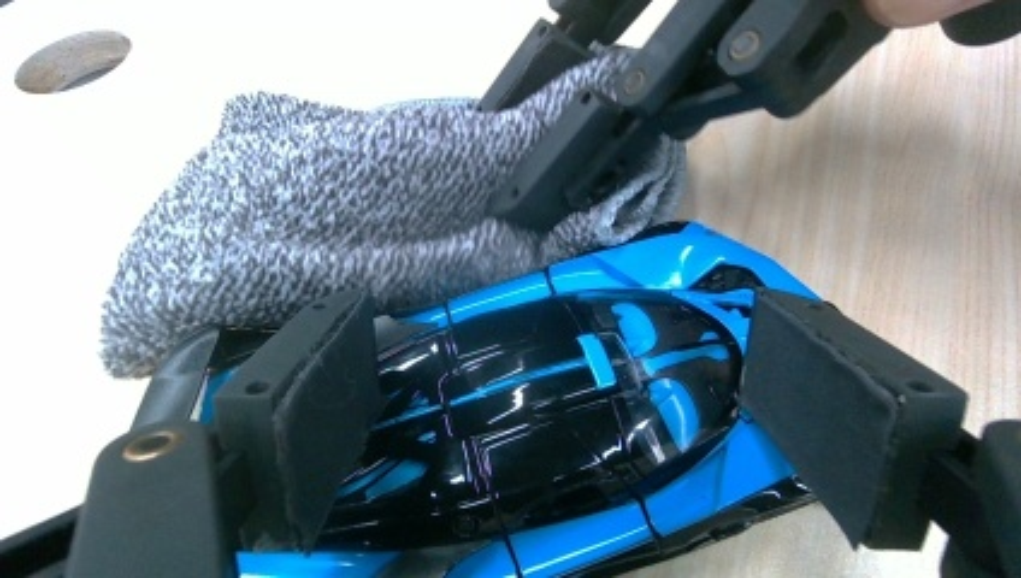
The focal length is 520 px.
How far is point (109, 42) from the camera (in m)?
0.24
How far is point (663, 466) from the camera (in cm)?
9.6
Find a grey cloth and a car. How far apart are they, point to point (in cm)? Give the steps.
Grey cloth: at (328, 198), depth ≈ 11.7 cm
Car: at (569, 456), depth ≈ 9.2 cm
Difference in the image plane ≈ 7.1 cm
Depth difference = 11.7 - 9.2 = 2.5 cm
Total distance = sqrt(difference in the image plane^2 + depth difference^2) = sqrt(7.1^2 + 2.5^2) = 7.5 cm
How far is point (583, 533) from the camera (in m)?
0.09
